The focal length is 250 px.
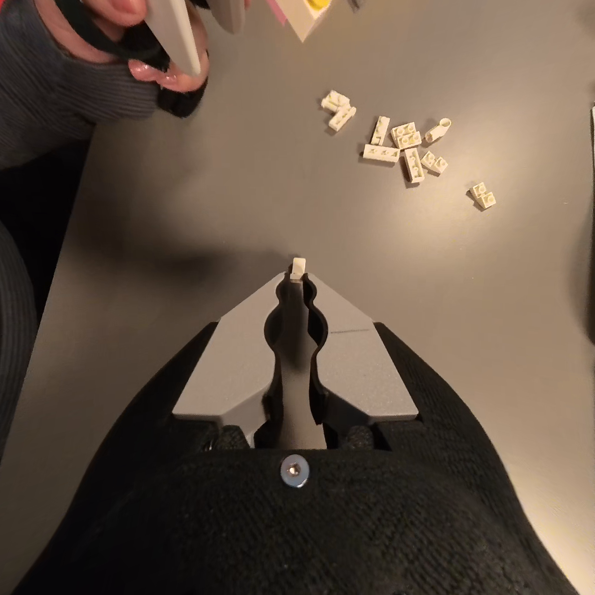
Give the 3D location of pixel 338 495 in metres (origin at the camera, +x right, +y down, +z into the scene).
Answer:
(0.008, 0.037, 0.047)

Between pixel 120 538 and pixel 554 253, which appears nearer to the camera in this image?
pixel 120 538

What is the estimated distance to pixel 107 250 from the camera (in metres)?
0.174

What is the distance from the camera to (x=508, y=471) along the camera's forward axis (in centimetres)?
13.4

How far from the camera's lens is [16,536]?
0.140 meters

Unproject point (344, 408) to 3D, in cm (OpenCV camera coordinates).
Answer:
(1.3, 3.0, 6.7)

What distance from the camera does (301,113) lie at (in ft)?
0.618

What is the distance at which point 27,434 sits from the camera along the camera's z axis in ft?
0.496

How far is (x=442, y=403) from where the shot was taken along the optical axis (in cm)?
6.7

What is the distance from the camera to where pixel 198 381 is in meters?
0.073

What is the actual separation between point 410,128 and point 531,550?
0.705 ft

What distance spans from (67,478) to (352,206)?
24.1cm

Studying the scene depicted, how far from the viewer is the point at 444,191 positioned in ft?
0.557

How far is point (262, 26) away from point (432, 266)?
0.240 meters

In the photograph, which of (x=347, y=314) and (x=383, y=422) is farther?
(x=347, y=314)

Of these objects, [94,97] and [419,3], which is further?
[419,3]

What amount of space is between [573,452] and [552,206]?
147 mm
